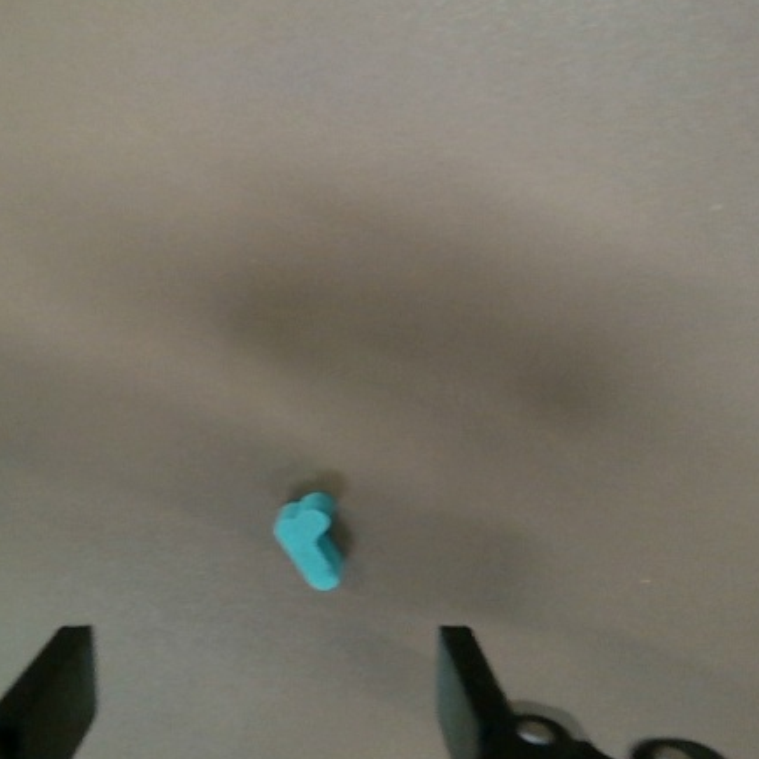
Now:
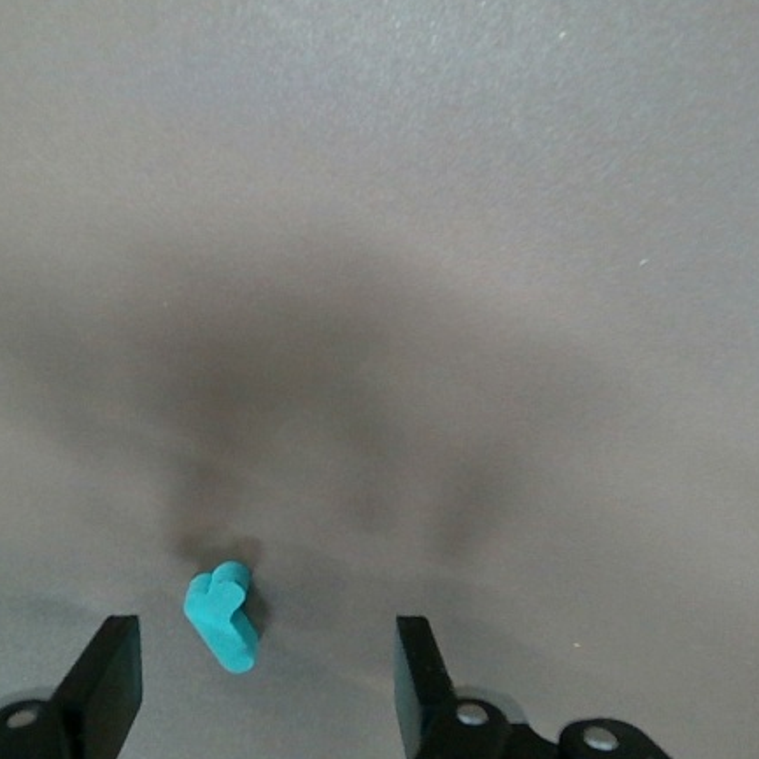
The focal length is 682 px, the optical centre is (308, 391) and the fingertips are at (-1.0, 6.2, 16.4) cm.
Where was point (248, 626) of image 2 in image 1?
[333, 549]
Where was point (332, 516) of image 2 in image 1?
[411, 454]
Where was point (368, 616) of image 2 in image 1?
[447, 547]
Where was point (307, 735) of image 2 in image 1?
[389, 649]
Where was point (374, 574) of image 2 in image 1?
[456, 511]
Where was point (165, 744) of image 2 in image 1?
[263, 649]
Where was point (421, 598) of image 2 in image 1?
[499, 535]
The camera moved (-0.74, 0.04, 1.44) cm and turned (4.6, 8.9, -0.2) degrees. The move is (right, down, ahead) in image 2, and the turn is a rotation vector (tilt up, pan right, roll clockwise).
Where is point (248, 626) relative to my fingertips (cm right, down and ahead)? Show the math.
Match in image 1: (333, 549)
Lens distortion: small
With the camera's turn undone = (333, 549) rotated by (-4.6, -8.9, 0.2) degrees = (225, 609)
Parallax in x = 225 - 248 = -23 px
Pixels from centre = 225 - 308 = -83 px
Depth = (focal length * move right - pixels from centre * move ahead) / parallax = (682 * (-0.74) - (-83) * 1.44) / (-23) = (-504.68 - (-119.52)) / (-23) = -385.16 / (-23) = 16.7 cm
Right of the camera = (x - centre x) * depth / focal length = (248 - 308) * 16.7 / 682 = -1.5 cm
Down from the camera = (y - centre y) * depth / focal length = (626 - 391) * 16.7 / 682 = 5.8 cm
From the fingertips = (right, down, depth) - fingertips = (-1.5, 5.8, 16.7) - (-1.0, 6.2, 16.4) = (-0.5, -0.4, 0.3) cm
Between the fingers? yes
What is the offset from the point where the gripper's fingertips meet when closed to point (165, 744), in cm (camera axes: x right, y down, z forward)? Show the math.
Match in image 1: (263, 649)
Lens distortion: small, but there's too little parallax to triangulate reliably
Depth: about 18.5 cm
Right of the camera = (x - centre x) * depth / focal length = (165 - 308) * 18.5 / 682 = -3.9 cm
Down from the camera = (y - centre y) * depth / focal length = (744 - 391) * 18.5 / 682 = 9.6 cm
From the fingertips = (right, down, depth) - fingertips = (-3.9, 9.6, 18.5) - (-1.0, 6.2, 16.4) = (-2.9, 3.4, 2.1) cm
Between the fingers? no
